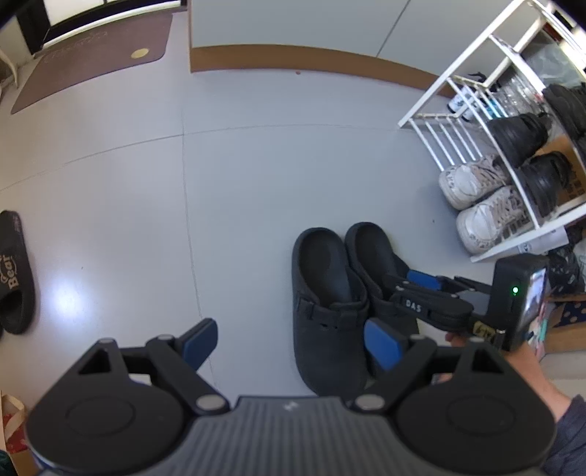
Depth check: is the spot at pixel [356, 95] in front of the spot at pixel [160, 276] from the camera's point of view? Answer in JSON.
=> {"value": false}
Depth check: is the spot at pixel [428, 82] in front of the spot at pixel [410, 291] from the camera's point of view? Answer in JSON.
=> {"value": false}
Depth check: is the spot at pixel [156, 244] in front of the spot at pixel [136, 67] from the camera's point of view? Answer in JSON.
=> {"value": true}
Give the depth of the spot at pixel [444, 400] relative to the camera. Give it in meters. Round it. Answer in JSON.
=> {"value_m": 0.06}
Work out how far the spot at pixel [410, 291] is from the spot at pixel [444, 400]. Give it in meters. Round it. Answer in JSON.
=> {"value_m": 0.22}
